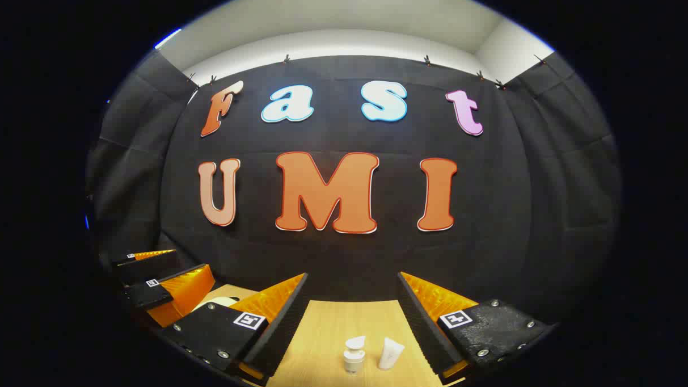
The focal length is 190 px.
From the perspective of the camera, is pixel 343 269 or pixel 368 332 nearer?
pixel 368 332

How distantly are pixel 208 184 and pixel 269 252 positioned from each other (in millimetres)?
435

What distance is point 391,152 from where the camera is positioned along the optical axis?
2.066ft

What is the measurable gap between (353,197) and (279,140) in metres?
0.376

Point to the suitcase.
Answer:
[219, 302]

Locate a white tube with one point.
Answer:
(390, 352)

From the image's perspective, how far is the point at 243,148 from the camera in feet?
2.131

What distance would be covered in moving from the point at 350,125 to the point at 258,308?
26.51 inches

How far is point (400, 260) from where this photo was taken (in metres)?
0.632

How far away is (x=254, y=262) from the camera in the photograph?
0.653 metres

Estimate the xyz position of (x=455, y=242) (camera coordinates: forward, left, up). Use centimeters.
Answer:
(62.3, -45.4, -22.7)

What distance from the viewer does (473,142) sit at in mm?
619

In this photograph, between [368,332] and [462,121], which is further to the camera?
[462,121]

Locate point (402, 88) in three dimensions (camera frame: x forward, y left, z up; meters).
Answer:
(0.631, -0.246, 0.513)

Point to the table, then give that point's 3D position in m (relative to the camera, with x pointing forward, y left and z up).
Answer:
[337,321], at (0.514, 0.029, -0.532)

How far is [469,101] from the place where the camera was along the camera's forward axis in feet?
2.000

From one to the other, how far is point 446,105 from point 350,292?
0.998 m

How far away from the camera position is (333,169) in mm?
634

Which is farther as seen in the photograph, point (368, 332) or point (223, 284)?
point (223, 284)

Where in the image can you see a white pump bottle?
[354, 354]

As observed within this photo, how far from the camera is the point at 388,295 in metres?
0.647
